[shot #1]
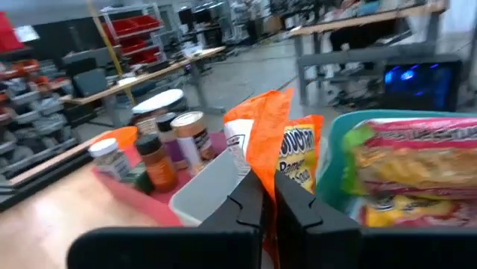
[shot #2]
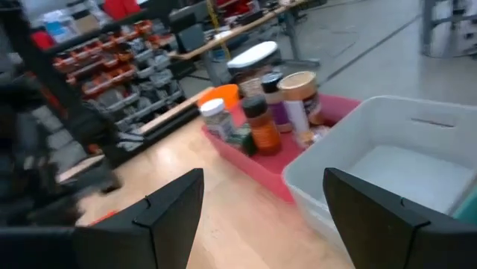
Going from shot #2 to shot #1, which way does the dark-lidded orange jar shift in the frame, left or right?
left
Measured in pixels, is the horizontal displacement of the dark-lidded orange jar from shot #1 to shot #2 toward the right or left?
right
